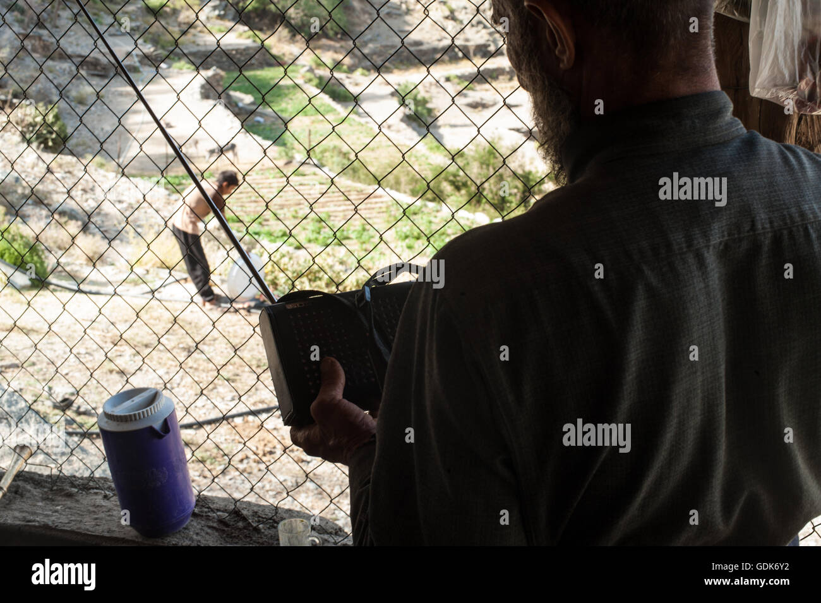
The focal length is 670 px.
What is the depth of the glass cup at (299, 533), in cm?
178.2
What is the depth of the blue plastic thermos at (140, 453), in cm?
173.5
